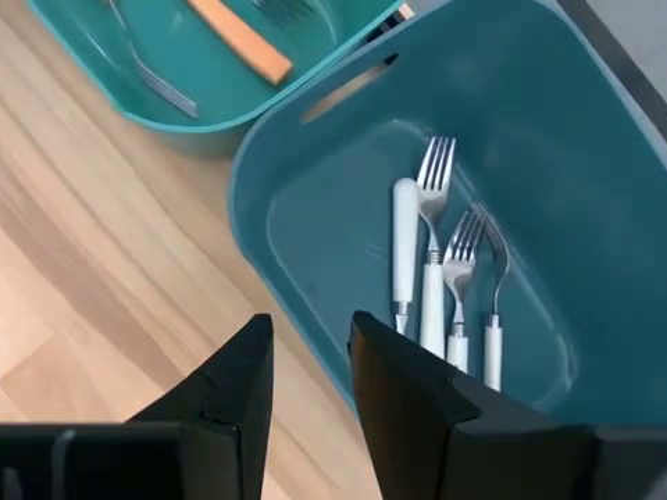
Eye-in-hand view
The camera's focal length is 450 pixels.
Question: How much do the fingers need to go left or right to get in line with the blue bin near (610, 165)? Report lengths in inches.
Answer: 6.3 in to the right

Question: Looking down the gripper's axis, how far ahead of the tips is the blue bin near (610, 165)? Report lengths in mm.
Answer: 132 mm

